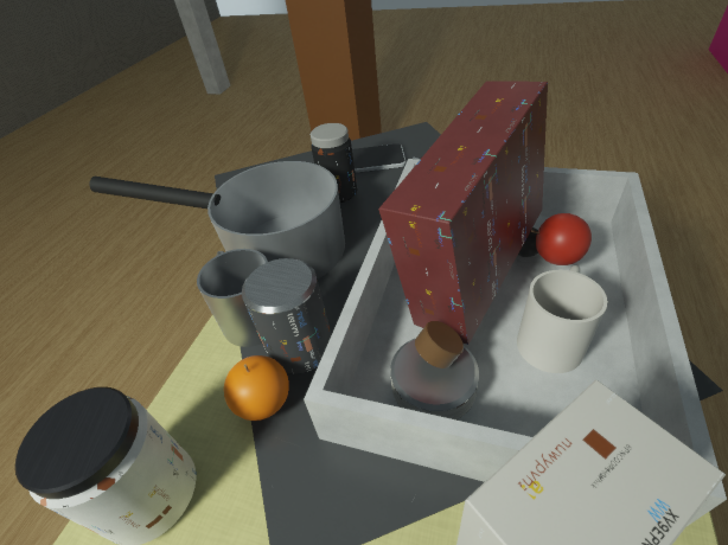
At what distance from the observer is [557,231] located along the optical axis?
473mm

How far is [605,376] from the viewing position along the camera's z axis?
41.8 centimetres

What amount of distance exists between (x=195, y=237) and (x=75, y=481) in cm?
170.6

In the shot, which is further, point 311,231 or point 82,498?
point 311,231

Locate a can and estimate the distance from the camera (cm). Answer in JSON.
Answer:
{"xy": [288, 313], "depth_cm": 38.9}

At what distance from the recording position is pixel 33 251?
190.8 centimetres

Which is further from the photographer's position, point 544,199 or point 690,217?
point 690,217

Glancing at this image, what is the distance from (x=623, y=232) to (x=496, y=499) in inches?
17.76

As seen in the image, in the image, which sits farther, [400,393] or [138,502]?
[400,393]

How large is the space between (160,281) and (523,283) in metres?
1.53

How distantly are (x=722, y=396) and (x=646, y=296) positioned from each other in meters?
1.01

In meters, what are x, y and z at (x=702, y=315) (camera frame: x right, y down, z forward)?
(1.052, 0.135, 1.301)

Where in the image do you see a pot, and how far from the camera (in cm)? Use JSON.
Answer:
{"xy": [262, 210], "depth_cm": 64.9}

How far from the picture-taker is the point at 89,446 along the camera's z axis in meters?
0.29

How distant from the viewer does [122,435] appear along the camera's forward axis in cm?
29.6

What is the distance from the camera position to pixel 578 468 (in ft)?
0.64

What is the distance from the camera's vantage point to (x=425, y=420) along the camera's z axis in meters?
0.33

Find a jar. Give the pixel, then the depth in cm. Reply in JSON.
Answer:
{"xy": [336, 156], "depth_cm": 62.5}

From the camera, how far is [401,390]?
1.288ft

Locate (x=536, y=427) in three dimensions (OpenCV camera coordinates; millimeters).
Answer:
(160, 144, 389)
